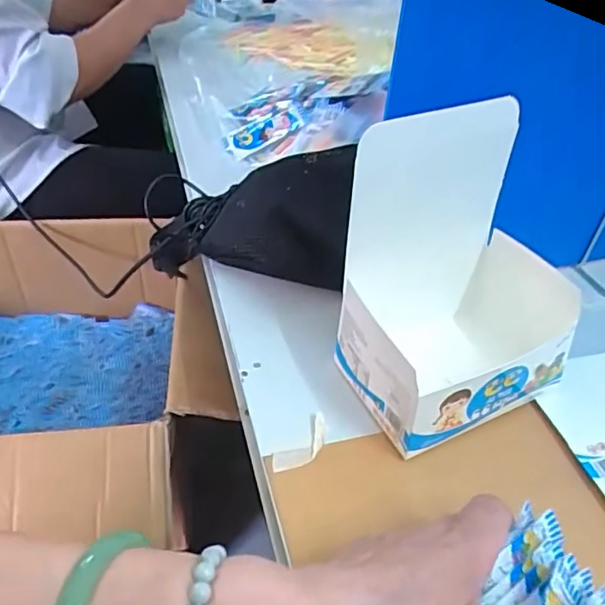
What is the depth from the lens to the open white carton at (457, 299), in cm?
40.0
